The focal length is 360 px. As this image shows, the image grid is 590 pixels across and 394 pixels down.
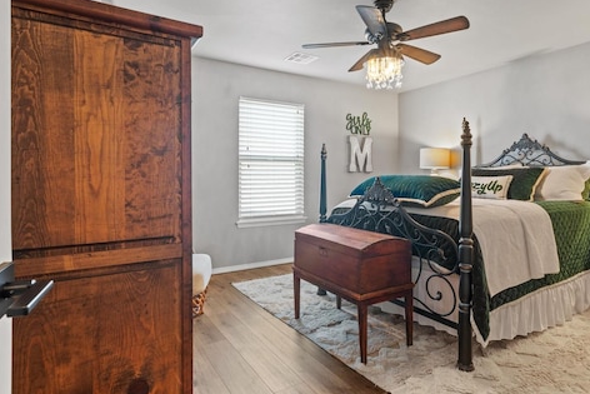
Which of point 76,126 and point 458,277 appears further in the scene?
point 458,277

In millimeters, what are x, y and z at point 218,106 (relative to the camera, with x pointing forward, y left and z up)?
(4381, 891, 1081)

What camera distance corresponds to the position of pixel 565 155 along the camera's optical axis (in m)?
3.64

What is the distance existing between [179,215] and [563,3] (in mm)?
3271

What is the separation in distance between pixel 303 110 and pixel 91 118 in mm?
4125

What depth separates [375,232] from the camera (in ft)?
9.22

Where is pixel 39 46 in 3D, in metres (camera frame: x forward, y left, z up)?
(0.92, 0.60, 0.36)

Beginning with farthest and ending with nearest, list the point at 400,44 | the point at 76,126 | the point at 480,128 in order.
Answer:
the point at 480,128 → the point at 400,44 → the point at 76,126

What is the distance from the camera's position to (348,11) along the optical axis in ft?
9.42

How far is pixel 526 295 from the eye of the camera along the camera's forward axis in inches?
94.2

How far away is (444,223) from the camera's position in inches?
92.0

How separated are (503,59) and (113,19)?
171 inches

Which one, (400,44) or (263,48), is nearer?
(400,44)

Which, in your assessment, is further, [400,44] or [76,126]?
[400,44]

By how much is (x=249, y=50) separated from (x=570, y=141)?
3.62 meters

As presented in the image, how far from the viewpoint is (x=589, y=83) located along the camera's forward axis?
3392 millimetres

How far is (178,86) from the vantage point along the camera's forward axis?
1.06 metres

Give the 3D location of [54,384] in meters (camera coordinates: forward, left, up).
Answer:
(0.98, 0.58, -0.46)

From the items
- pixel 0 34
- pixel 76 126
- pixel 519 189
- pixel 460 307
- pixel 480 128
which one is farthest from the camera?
pixel 480 128

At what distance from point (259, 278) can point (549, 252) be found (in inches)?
113

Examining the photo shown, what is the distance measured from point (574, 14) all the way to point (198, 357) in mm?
3931

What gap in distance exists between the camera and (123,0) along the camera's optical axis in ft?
9.42

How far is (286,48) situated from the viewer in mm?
3799
